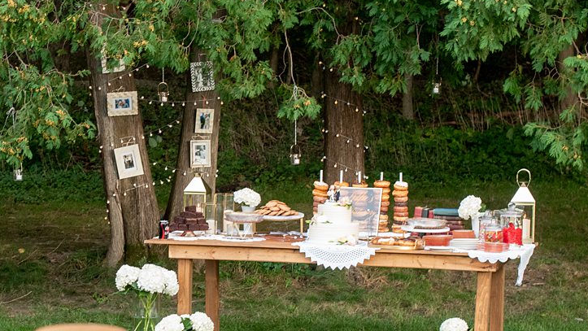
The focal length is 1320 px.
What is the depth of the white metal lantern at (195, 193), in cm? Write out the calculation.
Edge pixels: (197, 173), (196, 211)
Actual size ≈ 25.7 cm
Size in the image = sqrt((197 - 196)^2 + (211 - 173)^2) = 38 px
Depth = focal length * actual size / size in the image = 1320 * 25.7 / 38 = 892.7 cm
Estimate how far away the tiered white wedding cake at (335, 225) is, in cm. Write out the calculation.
Edge pixels: (308, 227), (358, 227)
Actual size ≈ 30.9 cm
Size in the image = 358 - 308 = 50 px
Depth = focal length * actual size / size in the image = 1320 * 30.9 / 50 = 815.8 cm
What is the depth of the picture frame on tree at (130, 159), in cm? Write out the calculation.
Edge pixels: (125, 145), (132, 177)
Actual size ≈ 27.1 cm
Size in the image = sqrt((132 - 125)^2 + (177 - 145)^2) = 33 px
Depth = focal length * actual size / size in the image = 1320 * 27.1 / 33 = 1084.0 cm
